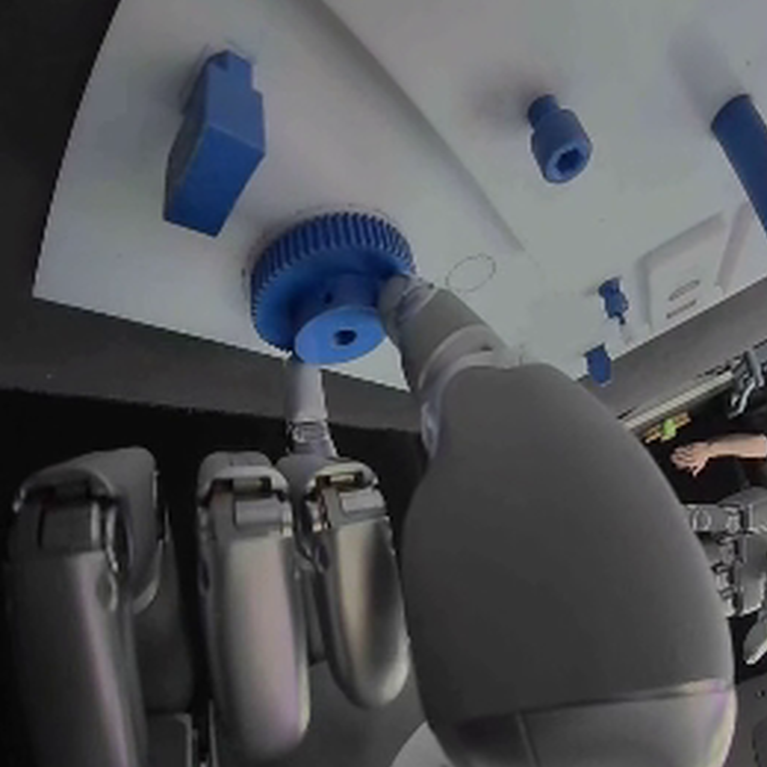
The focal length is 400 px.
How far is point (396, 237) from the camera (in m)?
0.122
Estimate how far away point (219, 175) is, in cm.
6.1
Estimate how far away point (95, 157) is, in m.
0.068
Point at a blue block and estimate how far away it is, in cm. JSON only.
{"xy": [216, 140], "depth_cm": 5.6}
